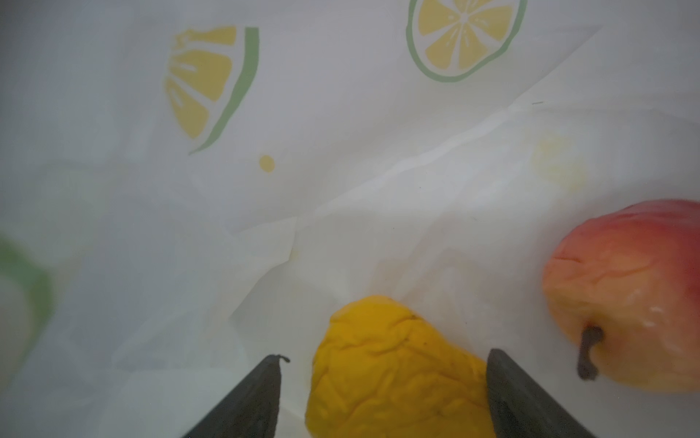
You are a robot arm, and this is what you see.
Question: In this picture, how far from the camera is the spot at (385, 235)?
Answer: The depth is 0.152 m.

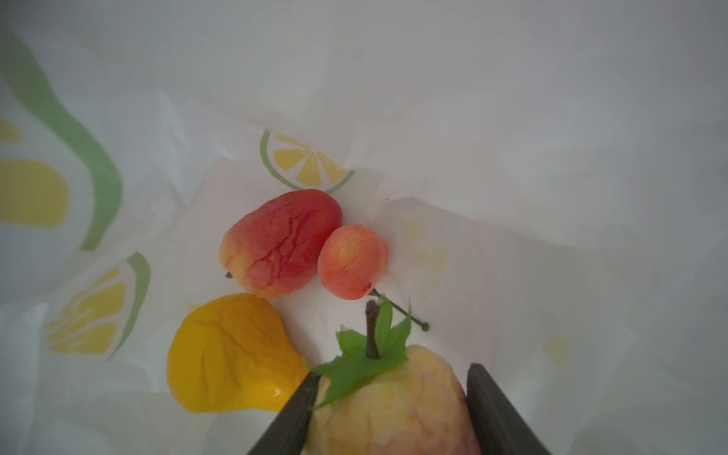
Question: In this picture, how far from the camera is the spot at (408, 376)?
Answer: The depth is 0.074 m.

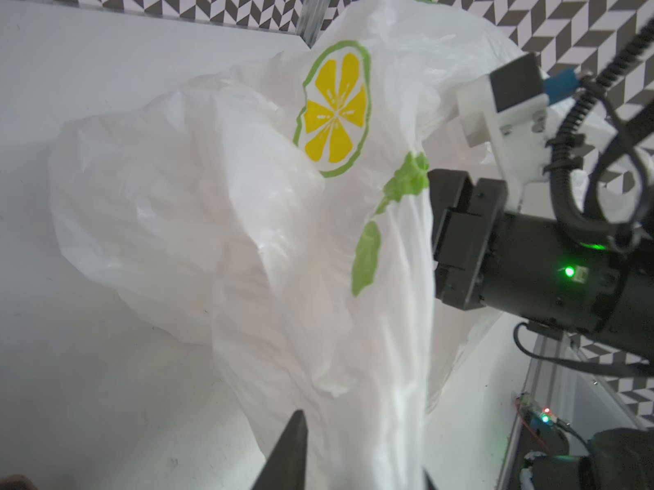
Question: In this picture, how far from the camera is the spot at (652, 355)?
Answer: The depth is 0.115 m.

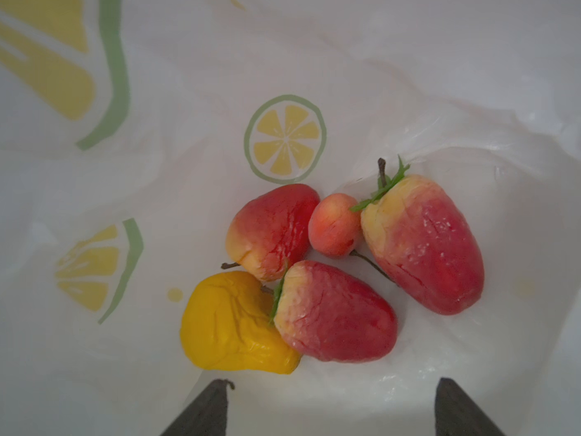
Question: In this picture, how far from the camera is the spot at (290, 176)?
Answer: The depth is 0.247 m.

